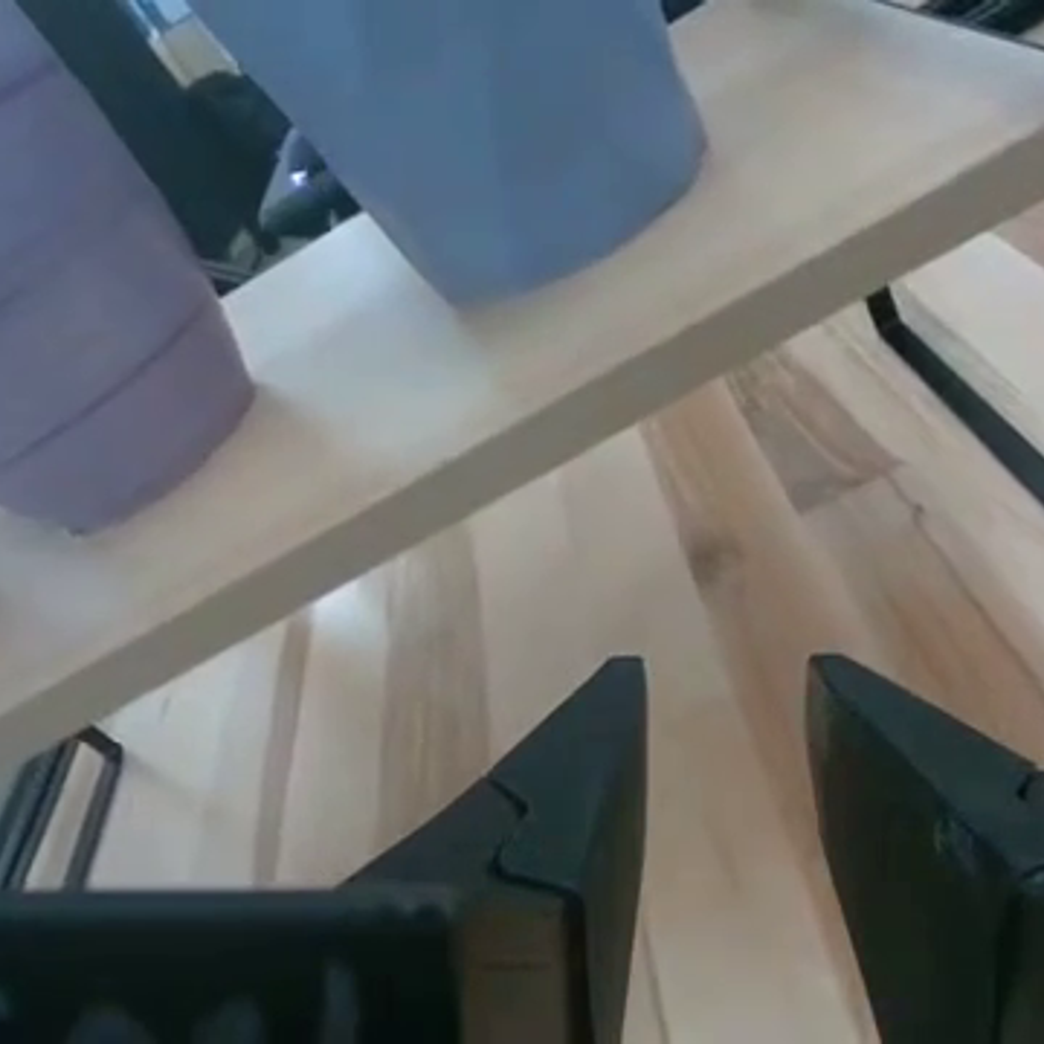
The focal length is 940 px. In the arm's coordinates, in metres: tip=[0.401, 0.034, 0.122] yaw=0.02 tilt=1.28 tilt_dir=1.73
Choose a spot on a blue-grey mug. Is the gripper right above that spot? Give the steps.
Blue-grey mug: at (488, 117)
Where the gripper would land: below the picture
Offset right in the picture ≈ -0.021 m
Offset up in the picture ≈ 0.111 m
Picture right, in the arm's axes = (cos(yaw), sin(yaw)) = (cos(0.02), sin(0.02)) = (1.000, 0.020)
Picture up, in the arm's axes = (-sin(yaw), cos(yaw)) = (-0.020, 1.000)
Move = offset right × picture right + offset up × picture up = -0.021 × (1.000, 0.020) + 0.111 × (-0.020, 1.000) = (-0.023, 0.111) m
New position = tip + move = (0.401, 0.034) + (-0.023, 0.111) = (0.378, 0.145) m
Length of the move = √((-0.023)² + 0.111²) = 0.113 m
Lined up (within 0.02 m)? 0.113 ≥ 0.02, so no
